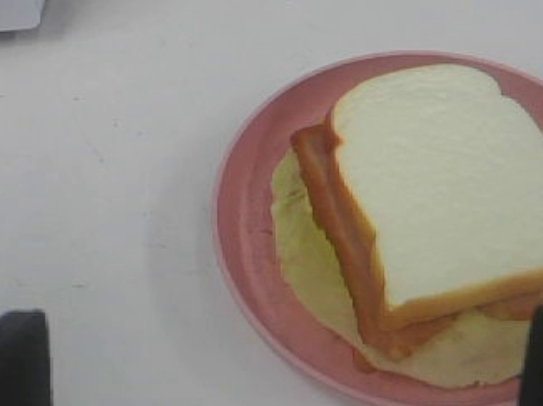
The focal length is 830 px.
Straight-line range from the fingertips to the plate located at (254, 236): 298mm.
